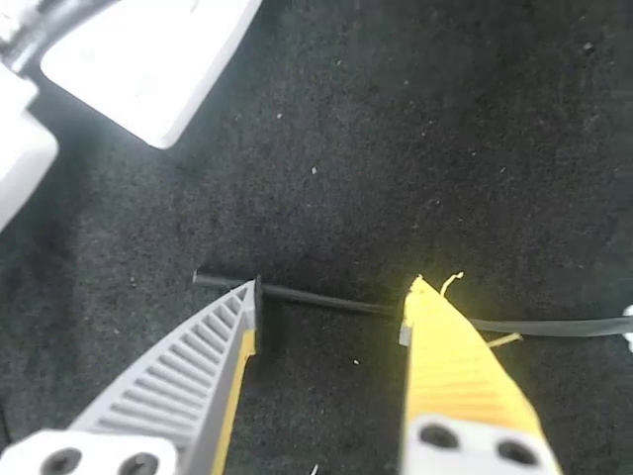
Give the 3D distance separating the spot at pixel <455, 435> and the spot at pixel <599, 432>. No need to be exact.
Answer: About 10 cm
quick q: the spot at pixel <361, 408> under 21 cm from the cam? Return a boolean.
Answer: True
Work out how far the spot at pixel <599, 432> is from the camera's viewpoint. No need to be exact.
Answer: About 15 cm
So which is further, the spot at pixel <115, 283> or the spot at pixel <455, 435>?
Answer: The spot at pixel <115, 283>
the spot at pixel <353, 404> or the spot at pixel <225, 427> nearer to camera
Answer: The spot at pixel <225, 427>
